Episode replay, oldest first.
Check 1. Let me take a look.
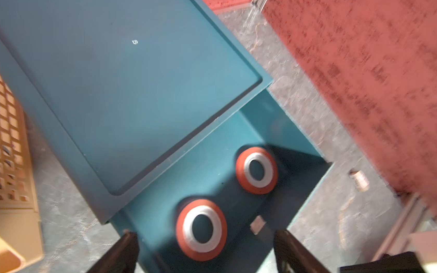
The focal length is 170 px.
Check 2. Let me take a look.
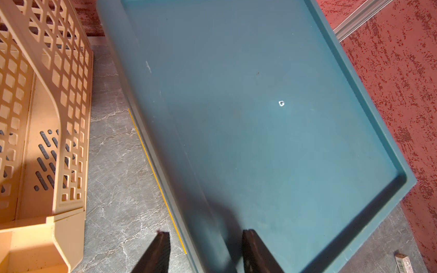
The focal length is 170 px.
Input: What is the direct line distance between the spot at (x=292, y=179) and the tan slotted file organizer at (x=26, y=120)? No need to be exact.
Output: From the spot at (x=292, y=179) to the tan slotted file organizer at (x=26, y=120) it is 363 millimeters.
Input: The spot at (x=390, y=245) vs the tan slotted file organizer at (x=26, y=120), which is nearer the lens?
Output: In the depth comparison of the spot at (x=390, y=245) and the tan slotted file organizer at (x=26, y=120), the closer one is the tan slotted file organizer at (x=26, y=120).
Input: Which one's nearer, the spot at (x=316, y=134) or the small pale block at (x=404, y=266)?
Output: For the spot at (x=316, y=134) versus the small pale block at (x=404, y=266), closer to the camera is the spot at (x=316, y=134).
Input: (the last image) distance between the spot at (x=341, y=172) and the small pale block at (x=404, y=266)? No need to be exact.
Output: The spot at (x=341, y=172) and the small pale block at (x=404, y=266) are 507 millimeters apart.
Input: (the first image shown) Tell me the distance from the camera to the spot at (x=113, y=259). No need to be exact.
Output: From where the picture was taken, the spot at (x=113, y=259) is about 68 millimeters away.
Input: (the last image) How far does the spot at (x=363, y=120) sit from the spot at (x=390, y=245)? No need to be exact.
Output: The distance from the spot at (x=390, y=245) to the spot at (x=363, y=120) is 478 millimeters.
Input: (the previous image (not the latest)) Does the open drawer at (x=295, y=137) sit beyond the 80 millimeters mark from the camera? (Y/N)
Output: Y.
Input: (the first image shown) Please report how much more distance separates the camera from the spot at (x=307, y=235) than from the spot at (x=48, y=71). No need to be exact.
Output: Along the optical axis, the spot at (x=307, y=235) is offset behind the spot at (x=48, y=71) by 266 millimeters.
